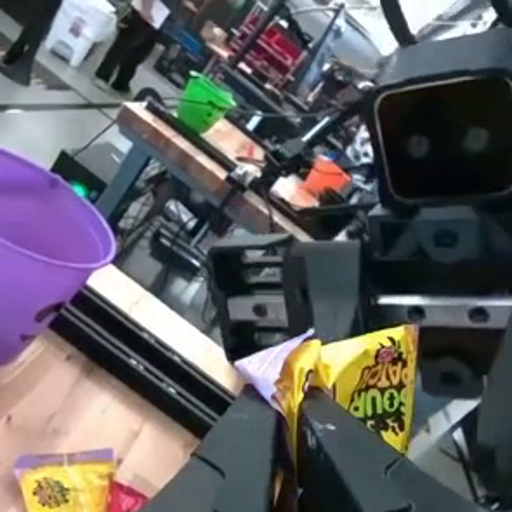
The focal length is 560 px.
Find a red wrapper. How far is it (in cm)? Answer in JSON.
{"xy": [125, 497], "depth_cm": 39.5}
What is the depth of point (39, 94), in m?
3.842
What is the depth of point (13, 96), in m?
3.575
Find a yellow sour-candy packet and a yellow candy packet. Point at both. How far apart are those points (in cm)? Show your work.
Yellow sour-candy packet: at (368, 363), depth ≈ 12.1 cm
Yellow candy packet: at (63, 478), depth ≈ 37.8 cm
Difference across the image ≈ 17.3 cm
Depth difference = 37.8 - 12.1 = 25.7 cm
Distance = √(difference across the image² + depth difference²) = √(17.3² + 25.7²) = 31.0 cm
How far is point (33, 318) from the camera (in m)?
0.406
